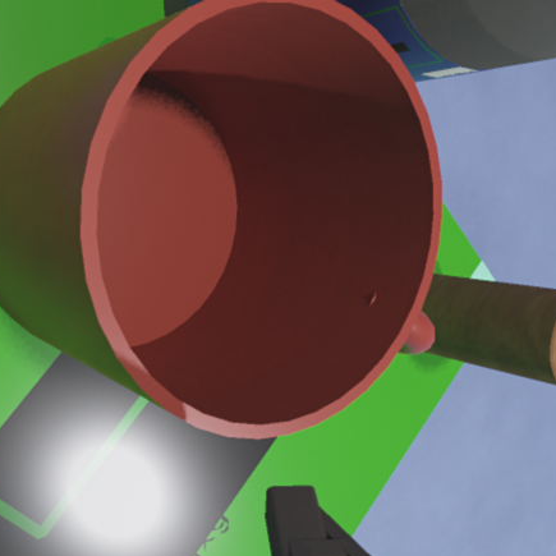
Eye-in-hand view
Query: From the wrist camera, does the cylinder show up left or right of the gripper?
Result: Right
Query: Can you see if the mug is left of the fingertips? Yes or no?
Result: No
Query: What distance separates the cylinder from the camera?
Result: Approx. 23.9 cm
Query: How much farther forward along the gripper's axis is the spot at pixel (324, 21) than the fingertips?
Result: Approx. 6.2 cm
